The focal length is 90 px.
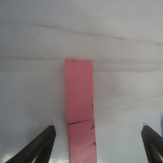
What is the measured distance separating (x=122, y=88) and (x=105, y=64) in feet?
0.134

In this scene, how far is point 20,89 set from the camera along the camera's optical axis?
0.330 ft

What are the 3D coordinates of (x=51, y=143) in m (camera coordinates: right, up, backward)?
(-0.028, -0.056, -0.097)

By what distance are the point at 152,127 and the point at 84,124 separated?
0.123 metres

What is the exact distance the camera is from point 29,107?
0.102 metres

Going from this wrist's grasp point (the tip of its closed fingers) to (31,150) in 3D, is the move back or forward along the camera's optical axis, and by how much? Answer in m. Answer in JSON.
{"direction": "back", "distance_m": 0.021}

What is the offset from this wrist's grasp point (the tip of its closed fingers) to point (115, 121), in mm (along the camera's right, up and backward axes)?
(29, -3, -26)

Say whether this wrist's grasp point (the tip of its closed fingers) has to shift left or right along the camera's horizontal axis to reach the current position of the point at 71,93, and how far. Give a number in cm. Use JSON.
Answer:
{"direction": "left", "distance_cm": 2.8}

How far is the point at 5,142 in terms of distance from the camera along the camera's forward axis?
10.0 centimetres

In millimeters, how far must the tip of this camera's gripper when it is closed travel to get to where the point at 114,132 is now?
42

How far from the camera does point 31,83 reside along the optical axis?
0.335 ft

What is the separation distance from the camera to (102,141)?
11.8cm

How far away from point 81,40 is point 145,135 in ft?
0.386

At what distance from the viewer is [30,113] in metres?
0.102

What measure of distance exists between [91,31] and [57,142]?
0.126 m

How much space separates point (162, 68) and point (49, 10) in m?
0.185

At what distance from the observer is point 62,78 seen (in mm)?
107

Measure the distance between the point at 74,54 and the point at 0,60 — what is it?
65 mm

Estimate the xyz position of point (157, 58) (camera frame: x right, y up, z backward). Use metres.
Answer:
(0.129, 0.037, -0.134)

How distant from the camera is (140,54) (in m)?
0.127

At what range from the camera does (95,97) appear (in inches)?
4.52

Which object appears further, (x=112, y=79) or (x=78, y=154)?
(x=112, y=79)

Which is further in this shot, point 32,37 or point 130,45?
point 130,45

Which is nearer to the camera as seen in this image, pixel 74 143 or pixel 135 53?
pixel 74 143

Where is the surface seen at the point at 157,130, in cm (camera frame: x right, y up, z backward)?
(13.1, -7.9, -13.7)
